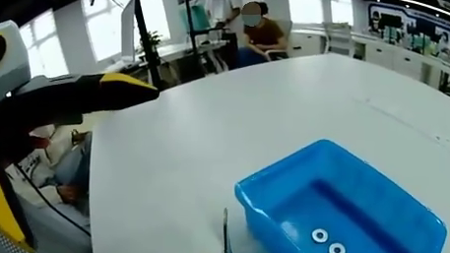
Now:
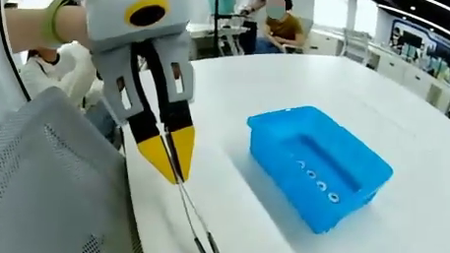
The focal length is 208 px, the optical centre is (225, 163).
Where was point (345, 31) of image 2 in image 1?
[325, 26]
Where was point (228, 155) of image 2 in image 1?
[217, 235]
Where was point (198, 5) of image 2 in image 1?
[173, 25]
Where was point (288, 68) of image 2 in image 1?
[277, 79]
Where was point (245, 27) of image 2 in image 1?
[224, 39]
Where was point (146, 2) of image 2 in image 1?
moved
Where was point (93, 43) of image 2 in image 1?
moved
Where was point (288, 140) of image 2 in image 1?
[297, 194]
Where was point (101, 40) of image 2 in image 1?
moved
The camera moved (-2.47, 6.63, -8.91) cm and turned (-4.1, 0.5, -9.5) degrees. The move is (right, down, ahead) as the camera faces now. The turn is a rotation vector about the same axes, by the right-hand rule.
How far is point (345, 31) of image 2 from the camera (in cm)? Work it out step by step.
In image 1: (325, 26)
Lens distortion: too large to triangulate
Depth ≈ 212.1 cm
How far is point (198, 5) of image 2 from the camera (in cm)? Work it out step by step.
In image 1: (173, 25)
Lens distortion: too large to triangulate
Depth ≈ 330.4 cm
